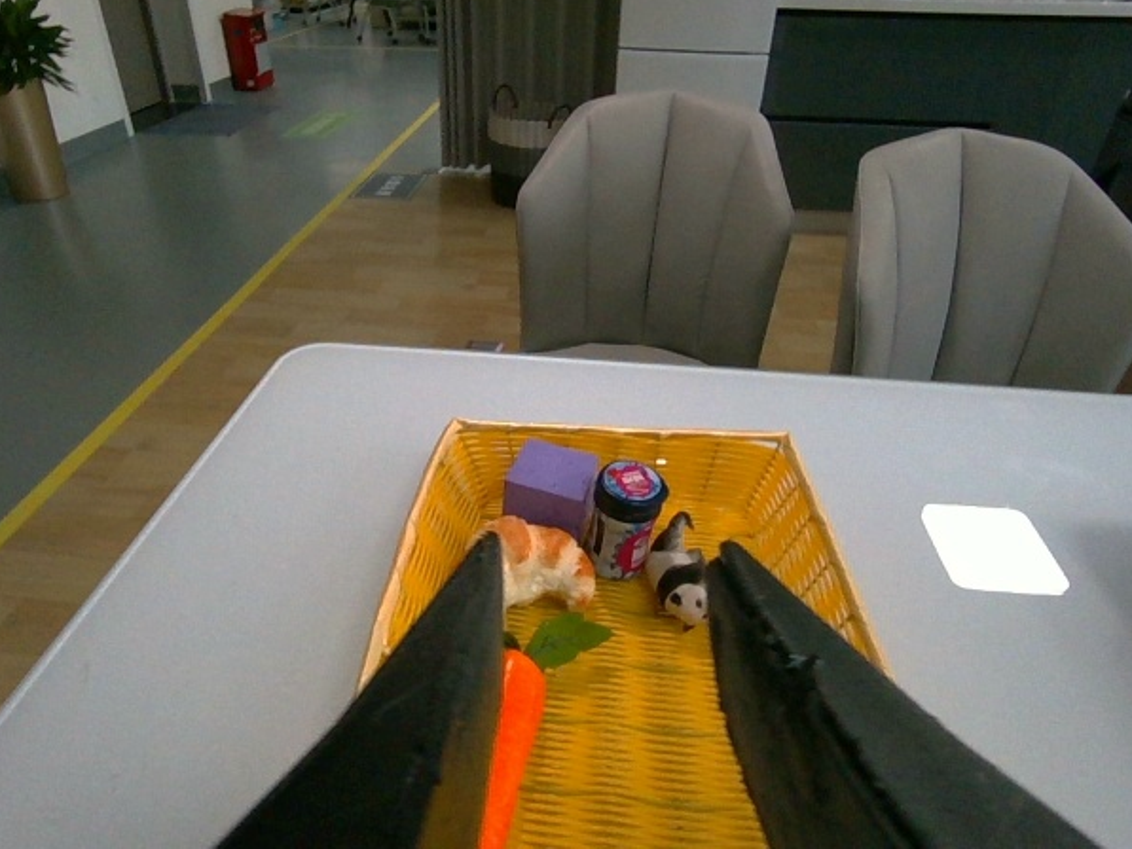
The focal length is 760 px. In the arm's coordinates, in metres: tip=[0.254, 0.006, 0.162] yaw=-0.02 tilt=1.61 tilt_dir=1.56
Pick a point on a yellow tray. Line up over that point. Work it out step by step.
Yellow tray: pixel (632, 768)
Spot straight below the gripper: below the picture
Error right in the picture ≈ 0.056 m
Error up in the picture ≈ 0.196 m
Picture right, in the arm's axes = (cos(yaw), sin(yaw)) = (cos(-0.02), sin(-0.02)) = (1.000, -0.020)
Picture up, in the arm's axes = (-sin(yaw), cos(yaw)) = (0.020, 1.000)
Move = error right * picture right + error up * picture up = 0.056 * (1.000, -0.020) + 0.196 * (0.020, 1.000) = (0.060, 0.195) m
Target = tip + move = (0.254, 0.006) + (0.060, 0.195) = (0.314, 0.201) m
Distance to move = sqrt(0.060^2 + 0.195^2) = 0.204 m
Lined up before moving (within 0.02 m)? 0.204 >= 0.02, so no
